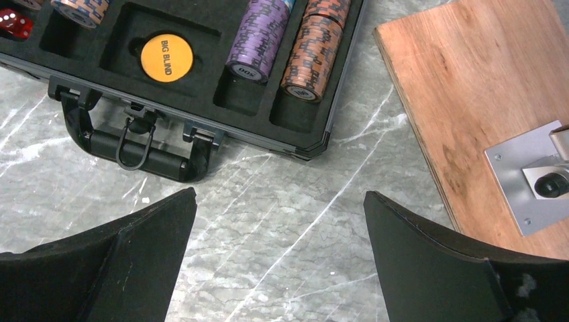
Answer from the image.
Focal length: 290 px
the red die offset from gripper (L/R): left: 24.0 centimeters
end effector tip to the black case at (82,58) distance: 25.2 centimeters
